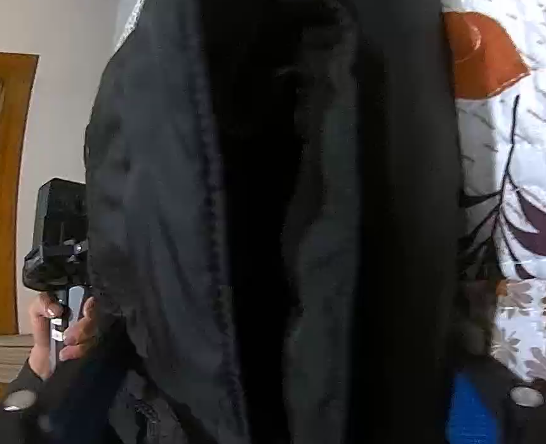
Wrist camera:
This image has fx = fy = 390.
> Find the real distance, not the image one, between the spot at <473, 316> and the spot at <526, 429>. Give it in centimetres.
It comes to 4.0 centimetres.
> what's the gap in depth from the spot at <473, 75> to the spot at <4, 333>
Give it in centimetres.
The spot at <4, 333> is 129.8 centimetres farther back.
> Can you measure the spot at <4, 333> to the spot at <473, 75>? Give it in centimetres.
They're about 188.1 centimetres apart.
> How far does the spot at <19, 139> lie from the point of view of this shot? Give it in centimetres.
Depth: 147.9 centimetres.
